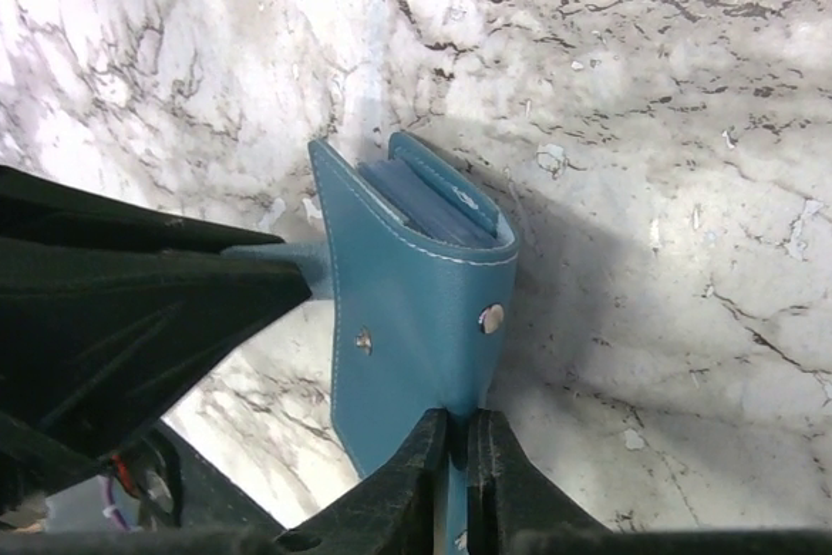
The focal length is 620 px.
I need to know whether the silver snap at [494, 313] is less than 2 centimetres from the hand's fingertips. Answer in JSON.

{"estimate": false}

